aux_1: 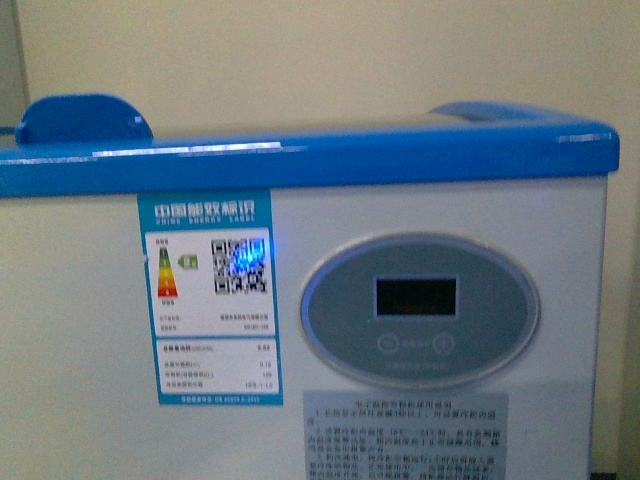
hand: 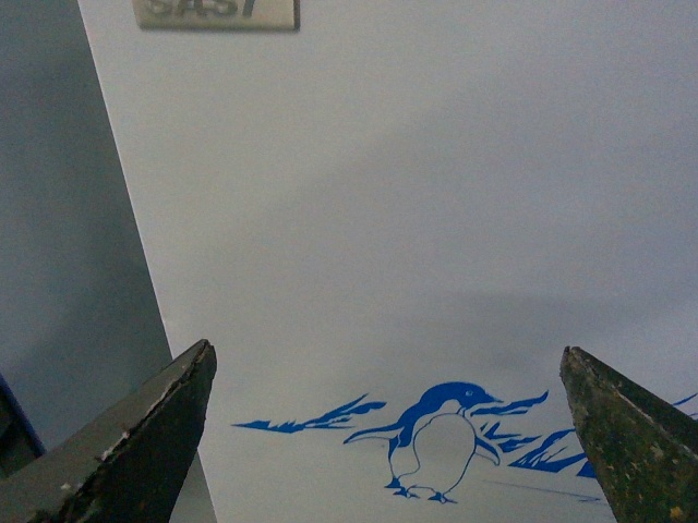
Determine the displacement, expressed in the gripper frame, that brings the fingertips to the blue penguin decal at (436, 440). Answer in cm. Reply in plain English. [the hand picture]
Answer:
5 cm right, 18 cm down and 12 cm forward, relative to the hand.
